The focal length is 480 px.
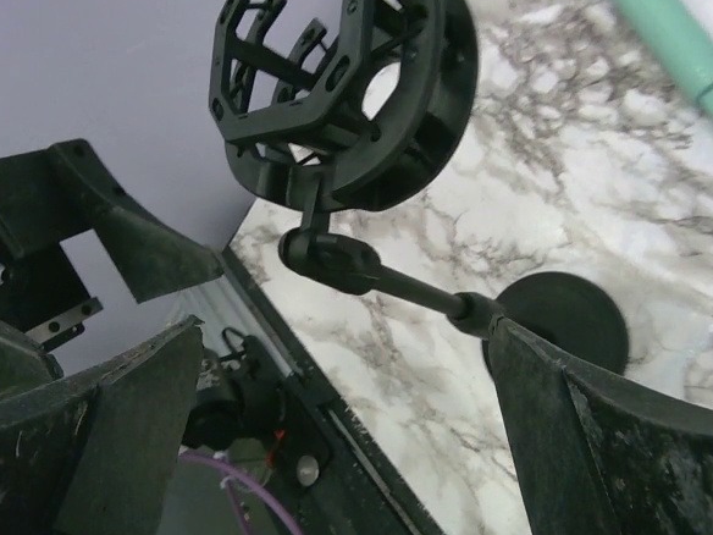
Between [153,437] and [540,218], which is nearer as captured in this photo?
[153,437]

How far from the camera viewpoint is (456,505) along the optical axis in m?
0.39

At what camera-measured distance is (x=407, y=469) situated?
0.43 metres

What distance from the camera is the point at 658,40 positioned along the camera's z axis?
1.121ft

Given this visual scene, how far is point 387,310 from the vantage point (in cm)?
48.0

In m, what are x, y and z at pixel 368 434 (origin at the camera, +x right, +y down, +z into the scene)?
(0.011, 0.162, 0.465)

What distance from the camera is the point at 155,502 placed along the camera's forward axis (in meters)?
0.12

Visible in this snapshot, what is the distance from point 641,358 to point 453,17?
0.28 meters

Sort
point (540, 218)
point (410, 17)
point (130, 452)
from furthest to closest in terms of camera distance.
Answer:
point (540, 218), point (410, 17), point (130, 452)

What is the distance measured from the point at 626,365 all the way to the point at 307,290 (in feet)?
1.12

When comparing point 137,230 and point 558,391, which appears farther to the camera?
point 137,230

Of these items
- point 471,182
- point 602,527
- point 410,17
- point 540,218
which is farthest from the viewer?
point 471,182

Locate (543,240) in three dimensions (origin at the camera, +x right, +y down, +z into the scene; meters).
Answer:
(0.155, -0.023, 0.392)

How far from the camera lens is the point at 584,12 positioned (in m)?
0.42

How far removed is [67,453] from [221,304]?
604 mm

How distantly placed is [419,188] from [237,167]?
7.5 centimetres

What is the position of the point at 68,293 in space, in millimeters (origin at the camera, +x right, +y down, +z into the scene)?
(-162, 15, 271)

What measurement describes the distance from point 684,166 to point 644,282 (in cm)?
8.9

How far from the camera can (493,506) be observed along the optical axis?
37.0 centimetres

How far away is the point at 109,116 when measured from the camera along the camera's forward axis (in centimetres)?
55.4

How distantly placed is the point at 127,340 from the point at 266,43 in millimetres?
482

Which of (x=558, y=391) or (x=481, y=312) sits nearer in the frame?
(x=558, y=391)

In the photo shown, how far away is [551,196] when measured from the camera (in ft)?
1.30
